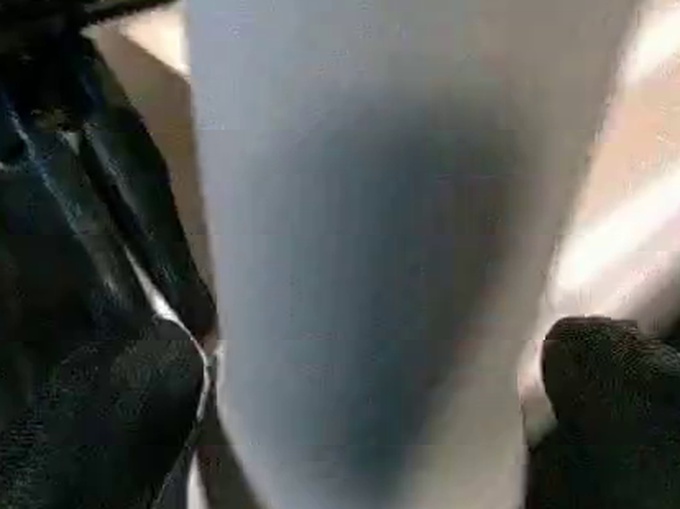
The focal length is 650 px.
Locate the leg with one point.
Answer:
[370, 222]

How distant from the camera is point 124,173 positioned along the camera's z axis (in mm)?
132

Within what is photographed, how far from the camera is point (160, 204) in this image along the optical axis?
13.4 centimetres

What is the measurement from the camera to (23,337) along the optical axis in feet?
0.567

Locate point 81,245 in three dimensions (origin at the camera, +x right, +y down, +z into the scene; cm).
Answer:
(-5.1, -0.2, 12.7)

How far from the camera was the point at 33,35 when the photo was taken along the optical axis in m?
0.132

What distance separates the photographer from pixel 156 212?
0.133 meters

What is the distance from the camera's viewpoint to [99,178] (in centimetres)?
13.1

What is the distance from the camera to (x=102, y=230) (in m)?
0.128

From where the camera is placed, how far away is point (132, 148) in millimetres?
135
